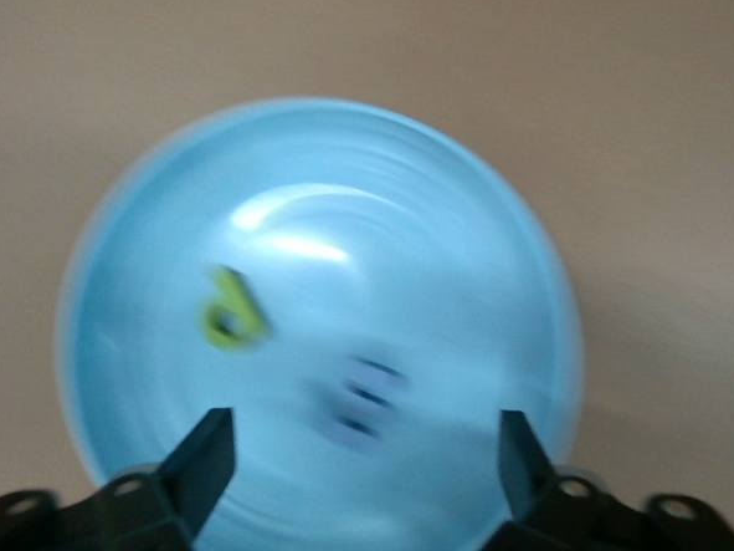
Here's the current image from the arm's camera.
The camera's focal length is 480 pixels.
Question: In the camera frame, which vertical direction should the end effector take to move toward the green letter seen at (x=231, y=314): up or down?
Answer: up

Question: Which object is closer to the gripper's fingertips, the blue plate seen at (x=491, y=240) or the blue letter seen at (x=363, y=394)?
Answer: the blue letter

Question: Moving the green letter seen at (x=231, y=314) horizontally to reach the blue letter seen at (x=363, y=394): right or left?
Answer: right

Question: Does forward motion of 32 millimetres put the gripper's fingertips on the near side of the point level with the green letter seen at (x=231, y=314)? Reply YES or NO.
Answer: YES

